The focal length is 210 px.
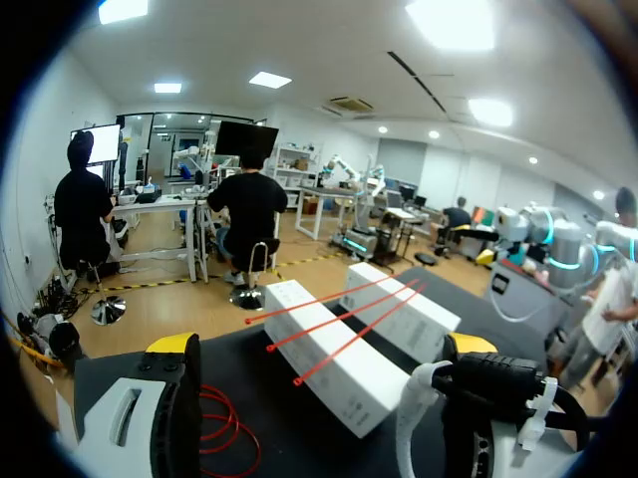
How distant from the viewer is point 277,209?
1.611 metres

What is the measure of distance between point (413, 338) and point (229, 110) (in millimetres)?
6105

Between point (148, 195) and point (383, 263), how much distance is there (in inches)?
111.32

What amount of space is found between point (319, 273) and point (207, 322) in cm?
134.0

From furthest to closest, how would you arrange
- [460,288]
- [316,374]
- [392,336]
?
[460,288], [392,336], [316,374]

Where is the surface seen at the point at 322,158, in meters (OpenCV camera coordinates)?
(-0.034, -2.284, 5.188)

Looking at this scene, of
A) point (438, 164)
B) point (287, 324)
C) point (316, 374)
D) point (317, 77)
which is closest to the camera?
point (316, 374)

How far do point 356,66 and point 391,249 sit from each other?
2.818 m

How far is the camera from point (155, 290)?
4.617 feet

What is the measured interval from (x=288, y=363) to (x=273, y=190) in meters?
1.311

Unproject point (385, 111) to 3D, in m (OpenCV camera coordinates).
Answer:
(1.248, -2.752, 3.525)

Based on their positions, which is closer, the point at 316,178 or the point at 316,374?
the point at 316,374

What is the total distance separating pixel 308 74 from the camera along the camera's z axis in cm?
244.6

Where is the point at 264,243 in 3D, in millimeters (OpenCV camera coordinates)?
(-386, -18, 1345)

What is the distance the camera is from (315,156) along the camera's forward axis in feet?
16.397

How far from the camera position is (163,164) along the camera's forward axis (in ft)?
12.832

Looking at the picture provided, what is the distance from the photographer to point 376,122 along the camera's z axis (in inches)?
170.00

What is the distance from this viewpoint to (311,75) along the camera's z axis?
8.088 feet

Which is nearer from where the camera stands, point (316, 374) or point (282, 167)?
point (316, 374)

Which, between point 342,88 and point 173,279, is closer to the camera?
point 173,279

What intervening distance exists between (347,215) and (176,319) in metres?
4.363

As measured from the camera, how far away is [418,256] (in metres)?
2.339

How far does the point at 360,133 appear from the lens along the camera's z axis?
550.4cm
